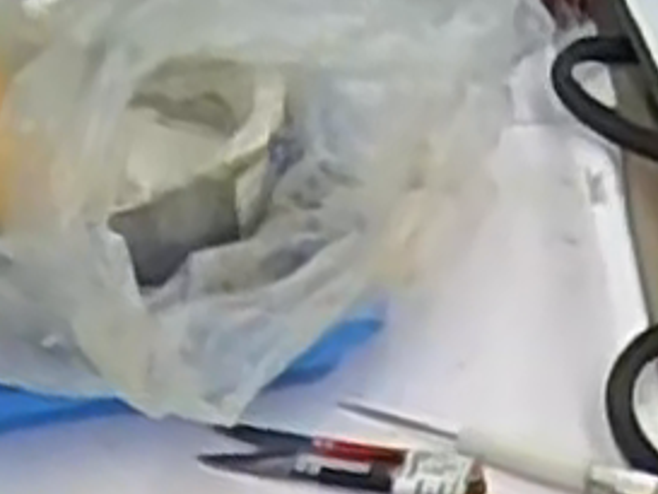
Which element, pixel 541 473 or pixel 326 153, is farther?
pixel 326 153

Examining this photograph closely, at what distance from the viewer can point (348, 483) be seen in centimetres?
59.3

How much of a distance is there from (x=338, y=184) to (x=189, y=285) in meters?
0.100

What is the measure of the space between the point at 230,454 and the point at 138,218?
0.094 m

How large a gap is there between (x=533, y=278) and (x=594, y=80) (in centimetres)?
17.0

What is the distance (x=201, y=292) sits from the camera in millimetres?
613

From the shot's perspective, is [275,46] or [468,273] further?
[468,273]

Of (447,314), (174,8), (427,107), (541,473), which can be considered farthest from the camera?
(427,107)

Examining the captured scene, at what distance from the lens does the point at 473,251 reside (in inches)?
26.76

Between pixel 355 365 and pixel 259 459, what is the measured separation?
0.183ft

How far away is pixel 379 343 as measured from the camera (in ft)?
2.133

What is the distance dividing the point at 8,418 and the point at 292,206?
5.45 inches

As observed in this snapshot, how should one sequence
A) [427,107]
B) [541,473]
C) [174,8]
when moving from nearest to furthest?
[174,8]
[541,473]
[427,107]

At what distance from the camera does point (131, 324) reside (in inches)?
19.41

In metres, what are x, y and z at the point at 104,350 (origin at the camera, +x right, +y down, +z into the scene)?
(-0.066, 0.031, 0.501)

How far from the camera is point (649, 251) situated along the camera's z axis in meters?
0.710

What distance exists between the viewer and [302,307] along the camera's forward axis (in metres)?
0.607

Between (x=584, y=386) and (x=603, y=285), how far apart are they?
62 millimetres

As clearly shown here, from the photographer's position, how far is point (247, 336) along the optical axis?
0.595 metres

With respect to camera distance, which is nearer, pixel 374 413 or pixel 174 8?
pixel 174 8

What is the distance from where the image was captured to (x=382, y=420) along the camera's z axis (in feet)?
2.044

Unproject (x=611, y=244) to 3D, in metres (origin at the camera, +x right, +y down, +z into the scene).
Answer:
(0.118, -0.001, 0.701)

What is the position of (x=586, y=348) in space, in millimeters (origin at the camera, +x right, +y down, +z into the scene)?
(99, 39, 644)
